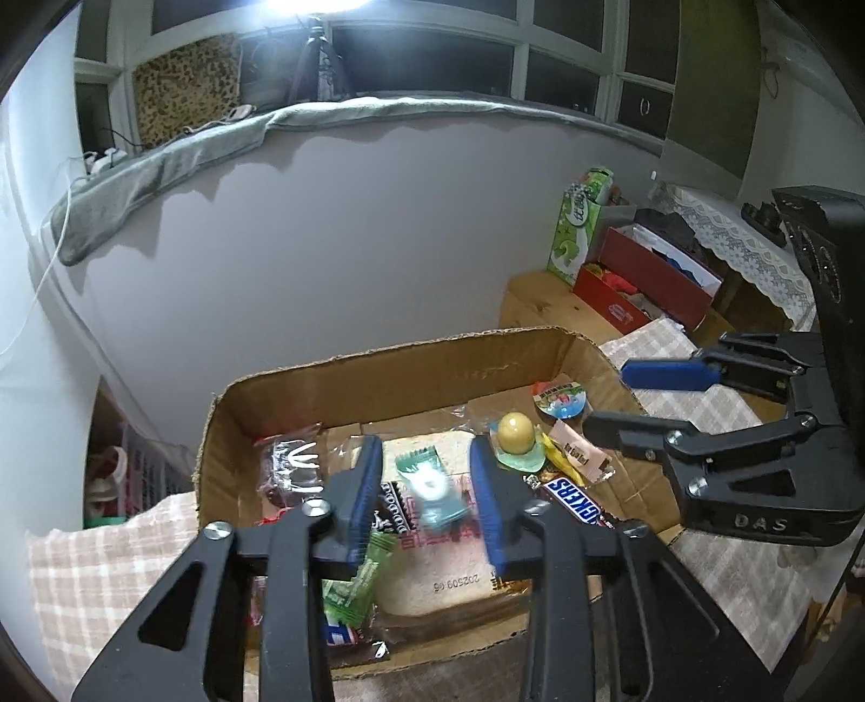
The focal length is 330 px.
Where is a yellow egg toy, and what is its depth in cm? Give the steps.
Location: (514, 432)
Endpoints: (496, 435), (535, 431)
Size in pixels = sqrt((535 - 496)^2 + (435 - 431)^2) = 39 px
Physical size ≈ 2.6 cm
Depth = focal length * physical size / size in pixels = 330 * 2.6 / 39 = 22.0 cm
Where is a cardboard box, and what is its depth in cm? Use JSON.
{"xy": [487, 371], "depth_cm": 24.1}
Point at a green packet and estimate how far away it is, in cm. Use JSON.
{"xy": [346, 598], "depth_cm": 11.3}
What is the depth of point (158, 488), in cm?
54.7
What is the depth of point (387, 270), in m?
0.630
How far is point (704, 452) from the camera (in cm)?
8.3
